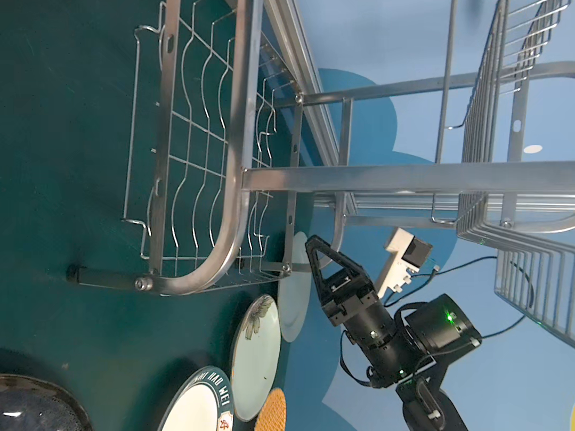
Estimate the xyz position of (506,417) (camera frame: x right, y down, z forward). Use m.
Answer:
(0.398, 0.358, 0.746)

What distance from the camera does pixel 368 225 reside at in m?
0.94

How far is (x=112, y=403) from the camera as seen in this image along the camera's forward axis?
308 mm

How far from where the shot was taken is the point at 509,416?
2.446ft

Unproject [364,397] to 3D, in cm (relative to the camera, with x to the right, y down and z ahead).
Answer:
(16.0, 37.6, 80.9)

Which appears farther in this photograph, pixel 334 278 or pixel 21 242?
pixel 334 278

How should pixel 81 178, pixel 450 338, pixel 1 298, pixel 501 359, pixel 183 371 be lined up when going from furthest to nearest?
1. pixel 501 359
2. pixel 450 338
3. pixel 183 371
4. pixel 81 178
5. pixel 1 298

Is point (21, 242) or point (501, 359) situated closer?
point (21, 242)

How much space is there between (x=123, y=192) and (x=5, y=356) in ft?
0.52

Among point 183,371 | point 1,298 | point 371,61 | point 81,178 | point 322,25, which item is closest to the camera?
point 1,298

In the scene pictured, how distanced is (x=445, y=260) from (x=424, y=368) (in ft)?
1.52

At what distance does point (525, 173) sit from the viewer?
0.683 feet

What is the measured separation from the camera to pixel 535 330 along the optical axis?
790mm

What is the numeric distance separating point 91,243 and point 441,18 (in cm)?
48.8

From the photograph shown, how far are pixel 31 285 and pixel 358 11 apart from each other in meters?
0.49

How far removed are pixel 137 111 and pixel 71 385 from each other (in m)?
0.24

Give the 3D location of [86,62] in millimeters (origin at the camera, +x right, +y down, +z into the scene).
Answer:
(-162, -115, 268)

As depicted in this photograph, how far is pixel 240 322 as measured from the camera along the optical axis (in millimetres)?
535

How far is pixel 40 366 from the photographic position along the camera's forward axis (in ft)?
0.78

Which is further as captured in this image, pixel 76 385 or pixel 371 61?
pixel 371 61

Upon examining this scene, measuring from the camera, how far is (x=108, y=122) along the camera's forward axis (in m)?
0.29

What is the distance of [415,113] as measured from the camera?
68.8 centimetres

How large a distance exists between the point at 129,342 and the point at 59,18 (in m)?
0.27
